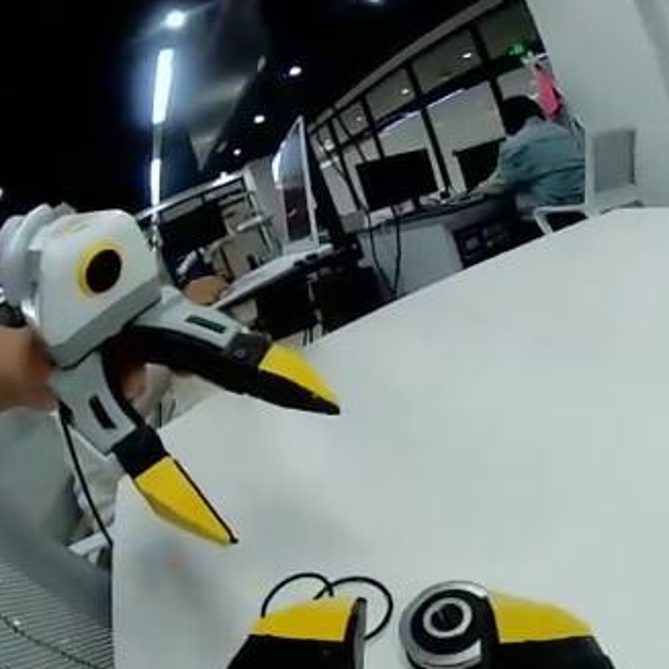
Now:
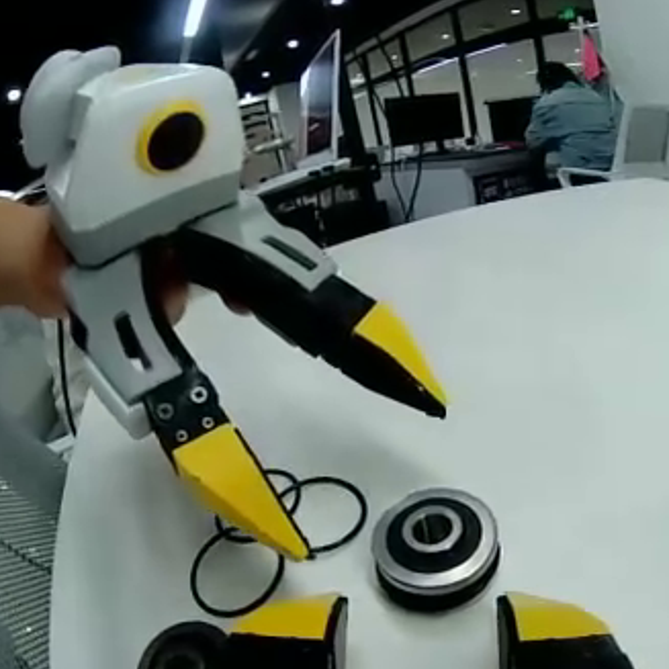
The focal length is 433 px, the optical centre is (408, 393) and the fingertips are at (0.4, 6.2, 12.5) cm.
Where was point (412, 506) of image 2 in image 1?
[429, 599]
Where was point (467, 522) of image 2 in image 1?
[475, 609]
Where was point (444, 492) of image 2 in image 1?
[455, 583]
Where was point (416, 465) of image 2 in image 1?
[424, 548]
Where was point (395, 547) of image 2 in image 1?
[419, 635]
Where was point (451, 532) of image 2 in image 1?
[463, 619]
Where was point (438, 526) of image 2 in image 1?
[452, 615]
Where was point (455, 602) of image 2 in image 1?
out of view
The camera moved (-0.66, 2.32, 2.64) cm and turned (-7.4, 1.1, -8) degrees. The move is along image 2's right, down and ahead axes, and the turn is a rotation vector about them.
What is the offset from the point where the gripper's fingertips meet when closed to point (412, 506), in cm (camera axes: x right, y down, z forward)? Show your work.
Match in image 1: (429, 599)
Lens distortion: too large to triangulate
Estimated depth ≈ 14.4 cm
Right of the camera = (x − centre x) × depth ÷ focal length = (412 − 408) × 14.4 ÷ 433 = 0.1 cm
Down from the camera = (y − centre y) × depth ÷ focal length = (506 − 393) × 14.4 ÷ 433 = 3.8 cm
Offset = (right, down, depth) − fingertips = (0.1, 3.8, 14.4) − (0.4, 6.2, 12.5) = (-0.3, -2.4, 1.9) cm
Between the fingers? no
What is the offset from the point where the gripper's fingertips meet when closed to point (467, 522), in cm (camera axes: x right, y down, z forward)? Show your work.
Match in image 1: (475, 609)
Lens distortion: significant, but it mostly cancels in the depth
With the camera's turn undone = (475, 609) rotated by (7.4, -1.1, 8) degrees = (438, 549)
Parallax in x = 438 − 467 = -29 px
Pixels from centre = 438 − 408 = 30 px
Depth = (focal length × move right − pixels from centre × move ahead) ÷ parallax = (433 × (-0.66) − 30 × 2.64) ÷ (-29) = (-285.78 − 79.2) ÷ (-29) = -364.98 ÷ (-29) = 12.6 cm
Right of the camera ≈ 1.8 cm
Down from the camera ≈ 3.9 cm
Offset = (right, down, depth) − fingertips = (1.8, 3.9, 12.6) − (0.4, 6.2, 12.5) = (1.4, -2.3, 0.1) cm
Between the fingers? no
